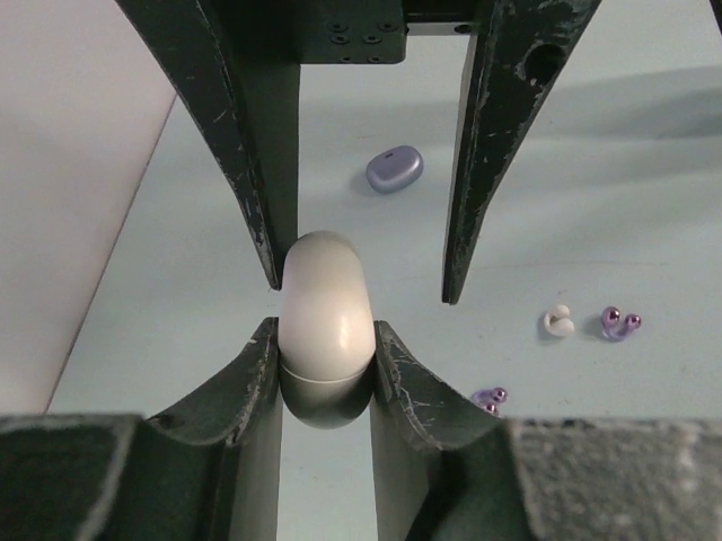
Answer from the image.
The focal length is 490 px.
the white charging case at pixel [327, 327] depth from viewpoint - 0.113 m.
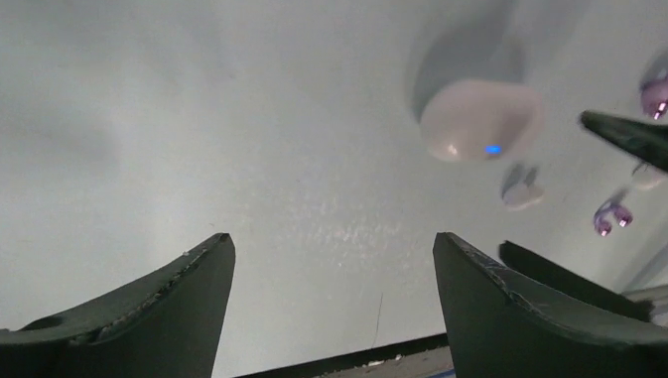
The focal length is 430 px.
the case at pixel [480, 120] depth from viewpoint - 0.216 m.
